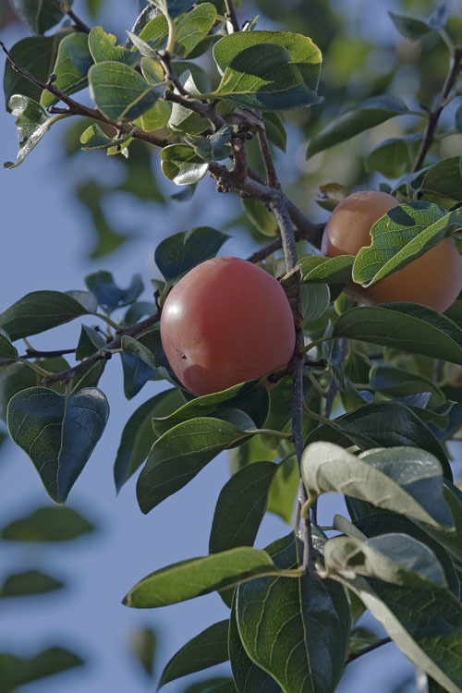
Which is nearest the camera out of the twig at (102, 352) and the point at (427, 564)?
The point at (427, 564)
Compute the depth of the point at (261, 314) in camera coordinates.
710 mm
For this image, determine the depth of the persimmon fruit at (225, 325).
709 mm
